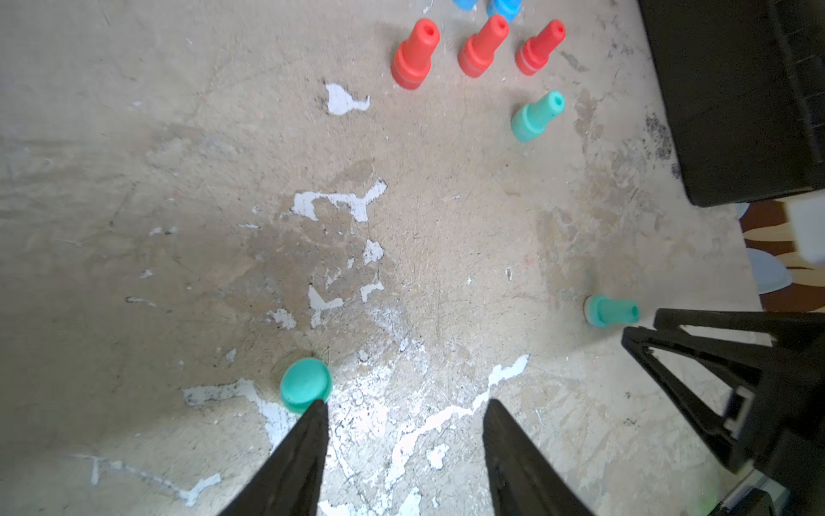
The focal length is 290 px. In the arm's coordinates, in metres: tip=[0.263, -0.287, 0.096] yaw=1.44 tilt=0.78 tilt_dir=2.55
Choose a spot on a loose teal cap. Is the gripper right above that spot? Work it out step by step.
Loose teal cap: at (306, 385)
Going straight down, the gripper lands at: (352, 374)
Error right in the picture ~ -0.026 m
Error up in the picture ~ -0.002 m
Picture right, in the arm's axes = (cos(yaw), sin(yaw)) = (cos(1.44), sin(1.44)) = (0.130, 0.991)
Picture up, in the arm's axes = (-sin(yaw), cos(yaw)) = (-0.991, 0.130)
Move = error right * picture right + error up * picture up = -0.026 * (0.130, 0.991) + (-0.002) * (-0.991, 0.130) = (-0.001, -0.026) m
Target = tip + move = (0.263, -0.287) + (-0.001, -0.026) = (0.262, -0.313) m
Distance to move = sqrt((-0.001)**2 + (-0.026)**2) = 0.026 m
Lined up (within 0.02 m)? 0.026 >= 0.02, so no
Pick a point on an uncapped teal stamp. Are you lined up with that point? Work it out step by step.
Uncapped teal stamp: at (609, 311)
Going straight down, the gripper lands at: (352, 374)
Error right in the picture ~ 0.205 m
Error up in the picture ~ 0.034 m
Picture right, in the arm's axes = (cos(yaw), sin(yaw)) = (cos(1.44), sin(1.44)) = (0.130, 0.991)
Picture up, in the arm's axes = (-sin(yaw), cos(yaw)) = (-0.991, 0.130)
Move = error right * picture right + error up * picture up = 0.205 * (0.130, 0.991) + 0.034 * (-0.991, 0.130) = (-0.007, 0.208) m
Target = tip + move = (0.263, -0.287) + (-0.007, 0.208) = (0.256, -0.079) m
Distance to move = sqrt((-0.007)**2 + 0.208**2) = 0.208 m
Lined up (within 0.02 m)? 0.208 >= 0.02, so no
